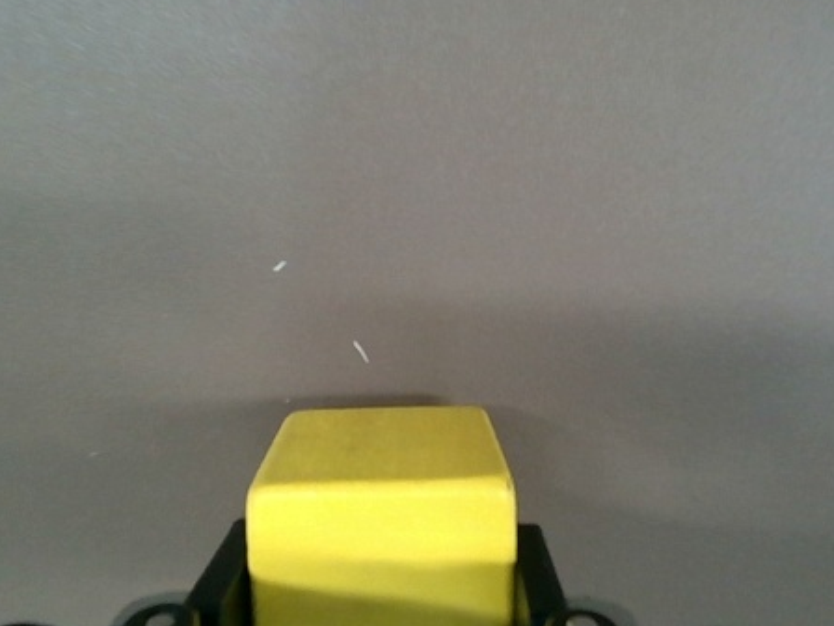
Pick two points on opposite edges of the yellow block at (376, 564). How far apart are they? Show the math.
Real span ≈ 4.8 cm
Edge pixels: (252, 570), (514, 559)
Span in the image = √((514 - 252)² + (570 - 559)²) = 262 px
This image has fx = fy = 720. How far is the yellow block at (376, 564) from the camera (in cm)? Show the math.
Distance = focal length · real span / span in the image = 720 · 4.8 / 262 = 13.2 cm
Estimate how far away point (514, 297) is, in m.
0.184
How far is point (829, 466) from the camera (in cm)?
19.4
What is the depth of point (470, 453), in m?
0.146
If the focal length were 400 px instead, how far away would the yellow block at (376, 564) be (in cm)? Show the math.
Distance = focal length · real span / span in the image = 400 · 4.8 / 262 = 7.3 cm
